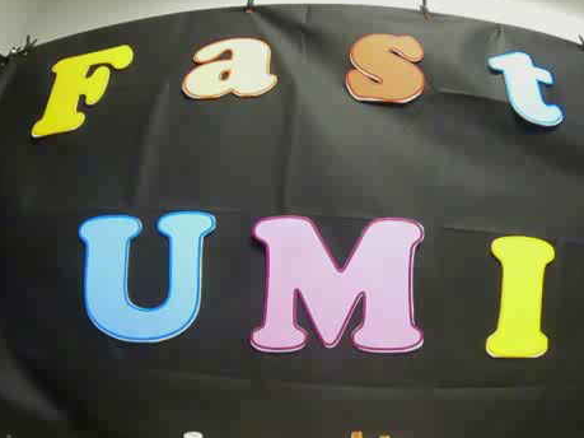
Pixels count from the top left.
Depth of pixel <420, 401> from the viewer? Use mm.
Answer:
735 mm
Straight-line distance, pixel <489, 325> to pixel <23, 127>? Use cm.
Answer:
134.4 cm
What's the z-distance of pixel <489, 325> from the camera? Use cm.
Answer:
77.1 cm
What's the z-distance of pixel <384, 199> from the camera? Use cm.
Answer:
86.2 cm
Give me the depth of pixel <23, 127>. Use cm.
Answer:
100.4 cm
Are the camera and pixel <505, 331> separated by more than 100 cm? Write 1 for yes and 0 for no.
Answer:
0
